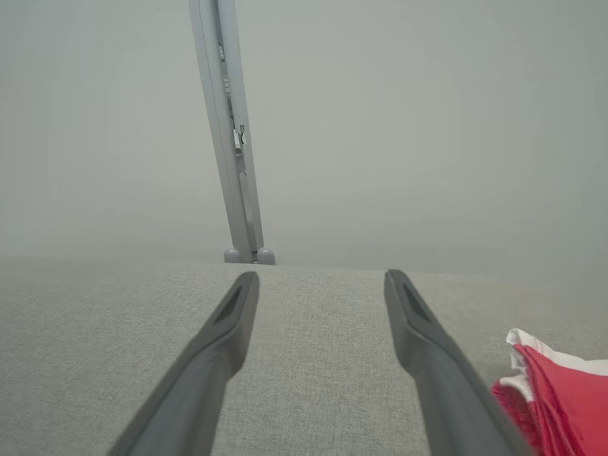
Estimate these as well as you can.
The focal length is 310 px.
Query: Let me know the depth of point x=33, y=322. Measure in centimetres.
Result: 30.3 centimetres, roughly.
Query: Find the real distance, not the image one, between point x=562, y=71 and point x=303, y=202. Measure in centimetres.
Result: It comes to 48.4 centimetres.
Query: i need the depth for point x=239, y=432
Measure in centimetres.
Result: Somewhere near 19.0 centimetres.
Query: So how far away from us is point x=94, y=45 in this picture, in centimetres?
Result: Roughly 60.0 centimetres.
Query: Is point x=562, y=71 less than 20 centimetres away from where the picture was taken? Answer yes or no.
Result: no
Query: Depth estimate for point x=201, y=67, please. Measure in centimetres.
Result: The camera is 58.4 centimetres from point x=201, y=67.
